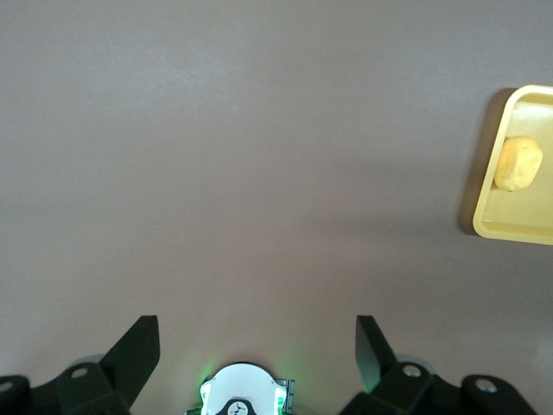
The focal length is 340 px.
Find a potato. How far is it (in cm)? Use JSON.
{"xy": [518, 162], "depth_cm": 55.7}
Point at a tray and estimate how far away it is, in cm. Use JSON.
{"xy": [512, 221], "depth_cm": 61.7}
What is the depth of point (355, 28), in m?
0.539
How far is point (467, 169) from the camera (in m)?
0.593
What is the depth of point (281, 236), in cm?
64.1
